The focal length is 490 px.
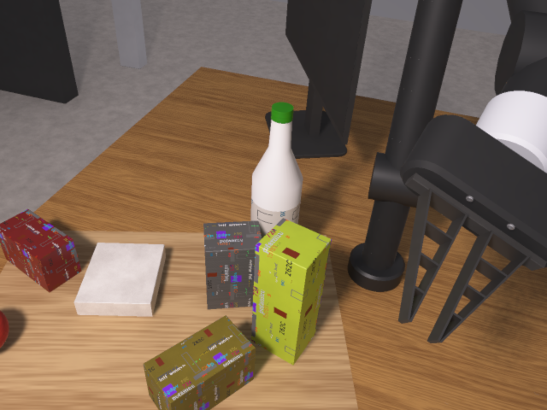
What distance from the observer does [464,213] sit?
0.341 meters

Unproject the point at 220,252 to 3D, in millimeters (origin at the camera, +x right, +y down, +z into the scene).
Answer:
(-74, 67, 686)

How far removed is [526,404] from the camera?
2.170ft

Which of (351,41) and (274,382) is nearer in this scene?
(274,382)

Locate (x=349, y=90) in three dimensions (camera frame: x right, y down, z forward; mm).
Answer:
(131, -196, 834)

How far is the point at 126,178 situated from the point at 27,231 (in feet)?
0.916

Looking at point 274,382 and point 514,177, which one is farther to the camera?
point 274,382

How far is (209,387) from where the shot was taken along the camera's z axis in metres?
0.598

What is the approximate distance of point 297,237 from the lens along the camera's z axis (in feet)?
2.003

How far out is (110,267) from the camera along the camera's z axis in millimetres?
776

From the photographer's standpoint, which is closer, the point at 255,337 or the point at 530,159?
the point at 530,159

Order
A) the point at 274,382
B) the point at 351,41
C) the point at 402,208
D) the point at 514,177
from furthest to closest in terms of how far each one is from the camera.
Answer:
the point at 351,41 → the point at 402,208 → the point at 274,382 → the point at 514,177

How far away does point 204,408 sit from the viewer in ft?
2.028

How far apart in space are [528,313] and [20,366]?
772 millimetres

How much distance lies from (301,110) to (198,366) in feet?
2.748

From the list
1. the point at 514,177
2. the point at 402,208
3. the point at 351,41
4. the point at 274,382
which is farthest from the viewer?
the point at 351,41

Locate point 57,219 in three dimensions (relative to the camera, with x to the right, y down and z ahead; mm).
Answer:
(-403, 26, 907)

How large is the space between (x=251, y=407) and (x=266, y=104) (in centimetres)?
87.3

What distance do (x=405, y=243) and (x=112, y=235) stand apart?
1.766 feet

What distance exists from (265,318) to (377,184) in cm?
24.5

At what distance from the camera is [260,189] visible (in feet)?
2.318

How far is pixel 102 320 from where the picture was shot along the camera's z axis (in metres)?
0.731

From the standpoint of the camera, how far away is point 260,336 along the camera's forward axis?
2.285 feet
